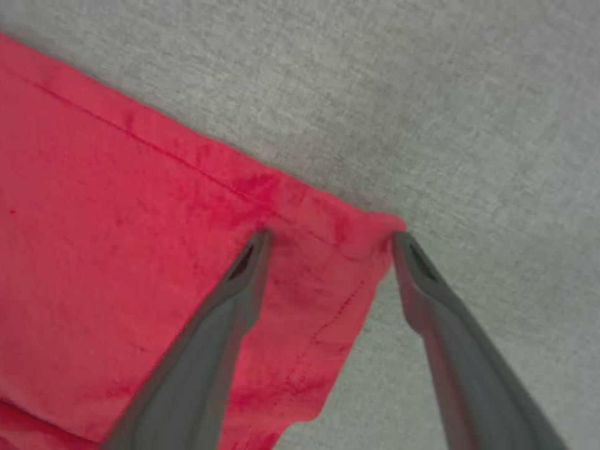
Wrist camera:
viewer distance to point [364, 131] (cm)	10.6
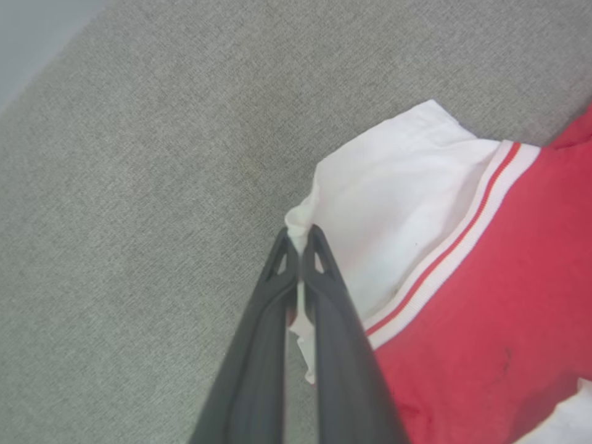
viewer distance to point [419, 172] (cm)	16.0
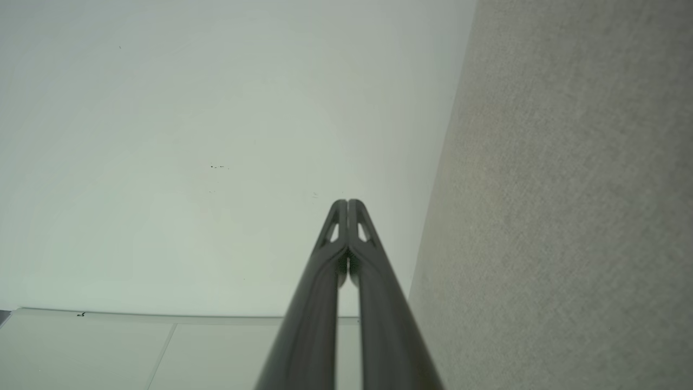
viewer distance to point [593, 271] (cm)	14.6
